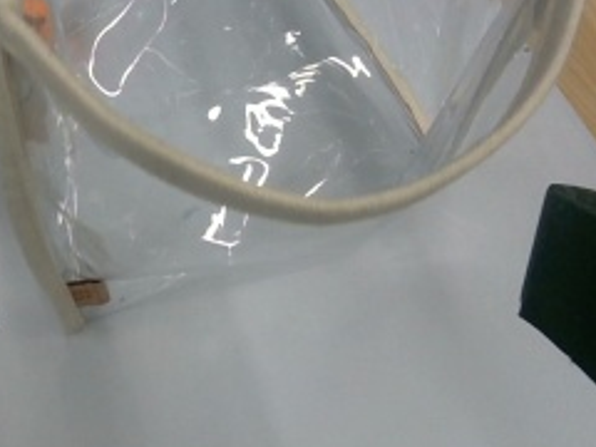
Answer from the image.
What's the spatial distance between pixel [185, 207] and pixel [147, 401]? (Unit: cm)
11.1

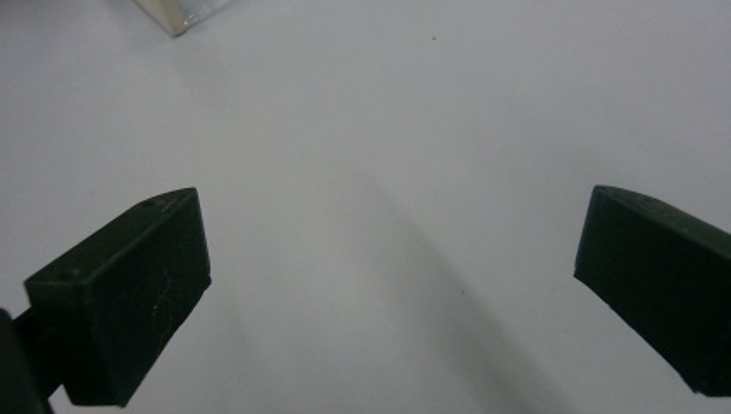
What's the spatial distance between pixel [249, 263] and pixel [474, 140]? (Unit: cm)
12.7

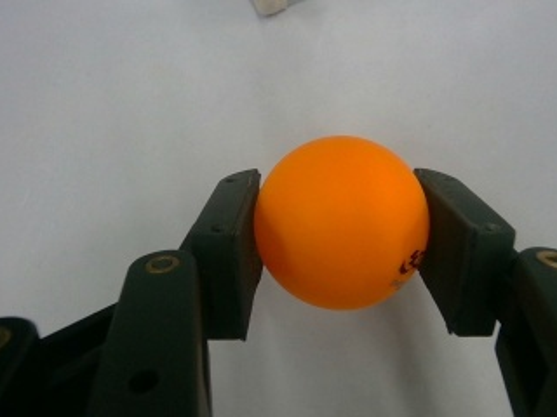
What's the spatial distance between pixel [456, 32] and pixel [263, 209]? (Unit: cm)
10.3

